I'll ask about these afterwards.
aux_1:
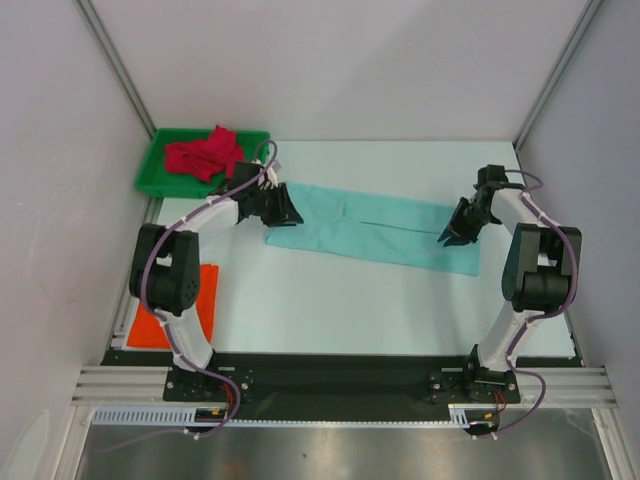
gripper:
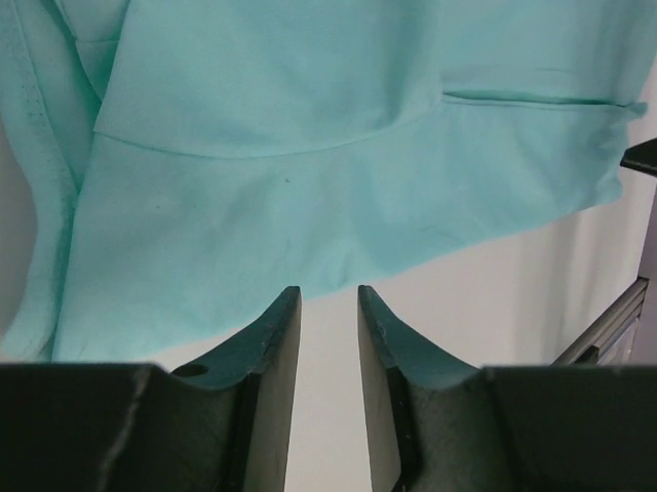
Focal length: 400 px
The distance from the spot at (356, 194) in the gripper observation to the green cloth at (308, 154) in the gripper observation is 43 millimeters.
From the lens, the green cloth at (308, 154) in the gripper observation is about 208 millimeters away.
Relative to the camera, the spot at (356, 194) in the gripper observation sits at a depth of 237 millimeters.
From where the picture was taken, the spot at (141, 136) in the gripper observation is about 163 millimeters away.
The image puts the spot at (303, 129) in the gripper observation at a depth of 202 millimeters.
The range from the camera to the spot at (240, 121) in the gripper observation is 183 millimeters.
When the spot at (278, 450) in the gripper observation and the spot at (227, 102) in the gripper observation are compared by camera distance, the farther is the spot at (227, 102) in the gripper observation.
